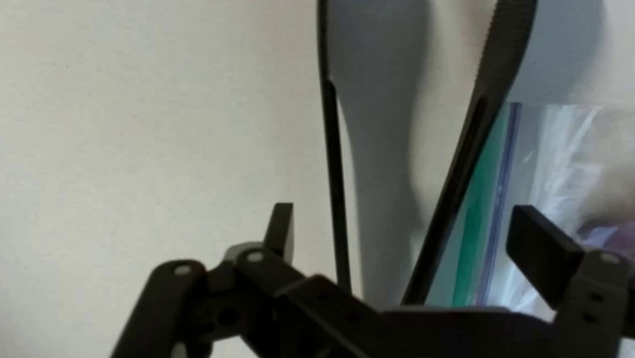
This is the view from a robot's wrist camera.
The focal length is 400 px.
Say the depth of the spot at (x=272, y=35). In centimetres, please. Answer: 15.9 cm
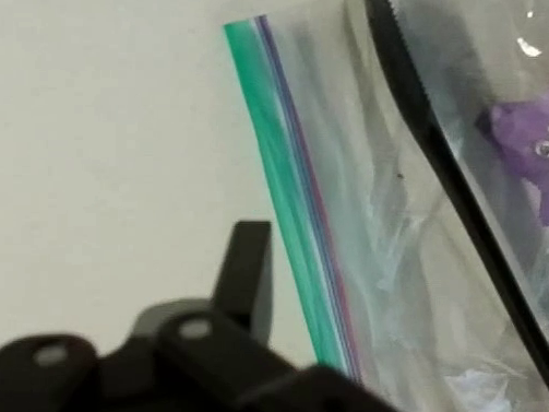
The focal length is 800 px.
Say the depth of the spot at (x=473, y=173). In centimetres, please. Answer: 28.0 cm
